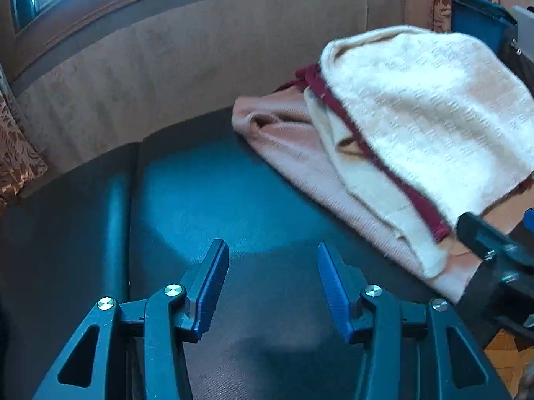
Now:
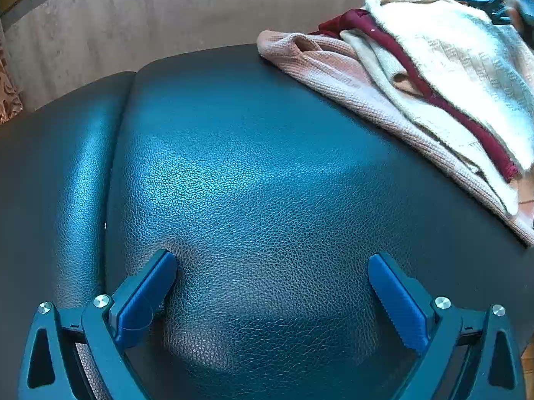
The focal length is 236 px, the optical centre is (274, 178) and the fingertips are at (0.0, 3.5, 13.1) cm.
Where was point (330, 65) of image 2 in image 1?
[284, 139]
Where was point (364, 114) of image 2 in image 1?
[305, 190]
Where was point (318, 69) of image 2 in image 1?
[273, 146]
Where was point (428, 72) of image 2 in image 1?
[370, 135]
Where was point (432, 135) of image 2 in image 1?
[364, 205]
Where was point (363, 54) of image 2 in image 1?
[315, 120]
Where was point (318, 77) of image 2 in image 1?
[272, 154]
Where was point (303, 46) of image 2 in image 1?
[263, 121]
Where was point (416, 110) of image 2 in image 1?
[354, 178]
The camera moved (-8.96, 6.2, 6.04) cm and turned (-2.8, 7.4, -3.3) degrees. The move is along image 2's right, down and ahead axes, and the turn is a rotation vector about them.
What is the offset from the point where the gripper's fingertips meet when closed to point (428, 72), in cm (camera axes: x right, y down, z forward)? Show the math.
In image 1: (370, 135)
Lens distortion: too large to triangulate
Depth ≈ 20.1 cm
Right of the camera ≈ 17.1 cm
Down from the camera ≈ -11.8 cm
Offset = (right, down, depth) − fingertips = (17.1, -11.8, 20.1) − (0.0, 3.5, 13.1) = (17.1, -15.3, 7.0) cm
Between the fingers? no
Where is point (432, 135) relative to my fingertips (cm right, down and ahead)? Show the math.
In image 1: (364, 205)
Lens distortion: too large to triangulate
Depth ≈ 18.9 cm
Right of the camera ≈ 15.3 cm
Down from the camera ≈ -4.1 cm
Offset = (right, down, depth) − fingertips = (15.3, -4.1, 18.9) − (0.0, 3.5, 13.1) = (15.3, -7.6, 5.8) cm
Between the fingers? no
